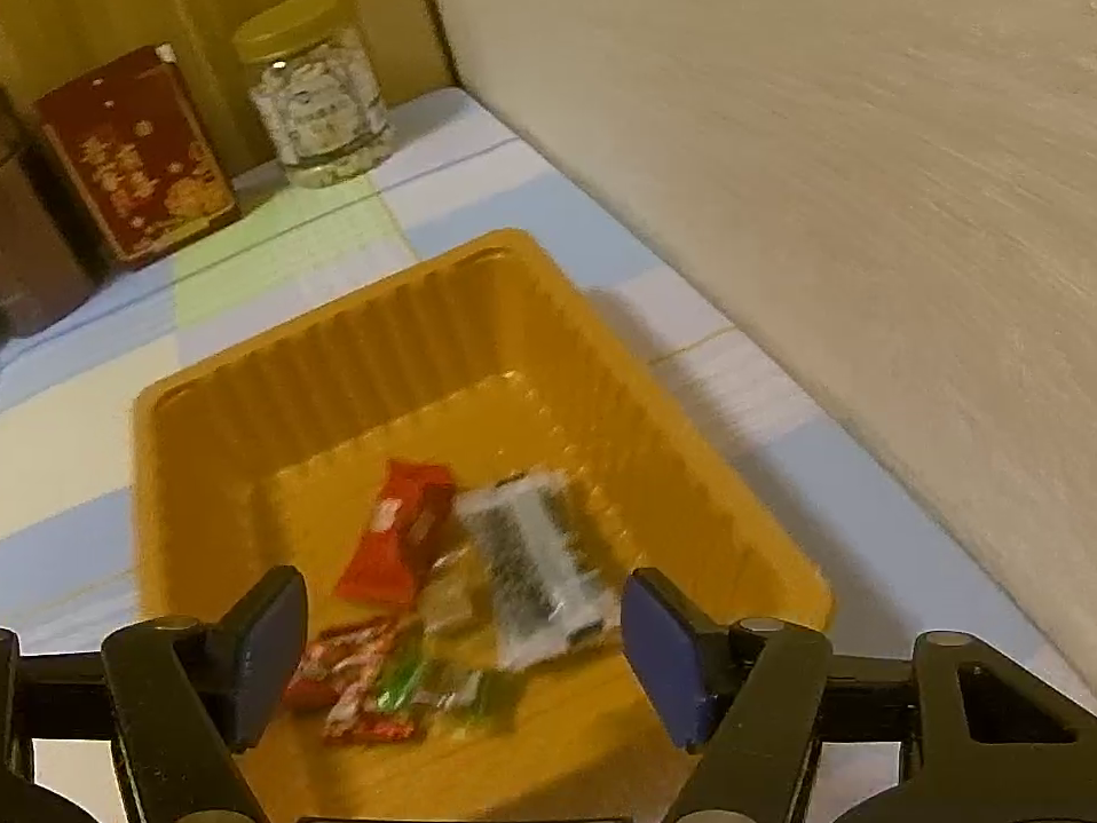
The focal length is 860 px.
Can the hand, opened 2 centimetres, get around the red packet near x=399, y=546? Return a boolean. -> False
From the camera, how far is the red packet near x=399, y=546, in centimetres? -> About 34.0 centimetres.
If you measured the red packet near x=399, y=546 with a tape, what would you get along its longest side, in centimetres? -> About 6.3 centimetres.
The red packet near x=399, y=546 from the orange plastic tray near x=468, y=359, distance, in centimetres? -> About 12.7 centimetres.
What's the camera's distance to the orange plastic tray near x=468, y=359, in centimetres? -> About 43.7 centimetres.
